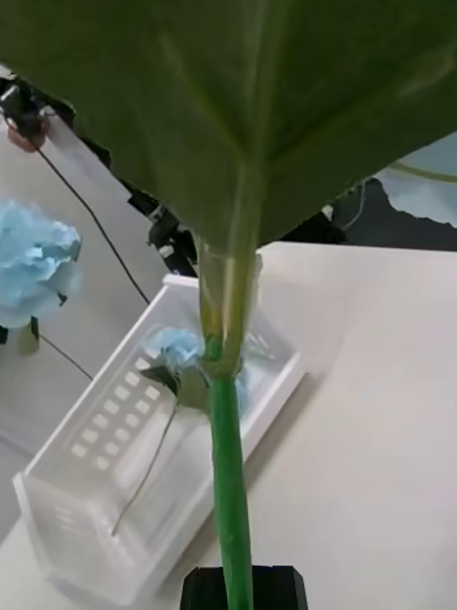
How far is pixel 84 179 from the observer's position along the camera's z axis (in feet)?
7.223

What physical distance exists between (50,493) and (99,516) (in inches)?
2.90

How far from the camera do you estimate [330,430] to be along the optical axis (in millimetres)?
518

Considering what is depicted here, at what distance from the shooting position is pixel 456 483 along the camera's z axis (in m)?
0.395

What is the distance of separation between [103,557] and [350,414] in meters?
0.338

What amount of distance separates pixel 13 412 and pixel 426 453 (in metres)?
1.951

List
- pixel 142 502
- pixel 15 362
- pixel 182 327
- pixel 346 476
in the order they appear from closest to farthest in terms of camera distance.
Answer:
pixel 346 476
pixel 142 502
pixel 182 327
pixel 15 362

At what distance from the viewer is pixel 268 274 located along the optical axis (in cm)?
80.8

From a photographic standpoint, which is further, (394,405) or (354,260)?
(354,260)

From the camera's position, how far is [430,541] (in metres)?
0.380

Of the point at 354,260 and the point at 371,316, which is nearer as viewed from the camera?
the point at 371,316

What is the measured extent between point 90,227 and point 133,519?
1.779m

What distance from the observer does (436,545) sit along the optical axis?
37.4 cm

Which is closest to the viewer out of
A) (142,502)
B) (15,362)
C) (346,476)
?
(346,476)

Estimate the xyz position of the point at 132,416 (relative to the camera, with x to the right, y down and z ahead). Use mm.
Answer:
(-142, 165, 756)

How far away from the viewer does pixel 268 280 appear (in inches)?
31.35

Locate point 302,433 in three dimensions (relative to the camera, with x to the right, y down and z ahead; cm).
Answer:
(7.9, 13.7, 54.4)

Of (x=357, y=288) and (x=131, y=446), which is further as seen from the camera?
(x=131, y=446)

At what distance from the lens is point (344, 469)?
477 mm

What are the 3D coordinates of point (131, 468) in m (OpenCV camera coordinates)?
(-0.137, 0.231, 0.715)

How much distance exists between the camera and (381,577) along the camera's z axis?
0.387 m

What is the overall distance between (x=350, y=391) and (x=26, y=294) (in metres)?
0.399

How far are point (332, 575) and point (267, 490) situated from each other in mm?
123
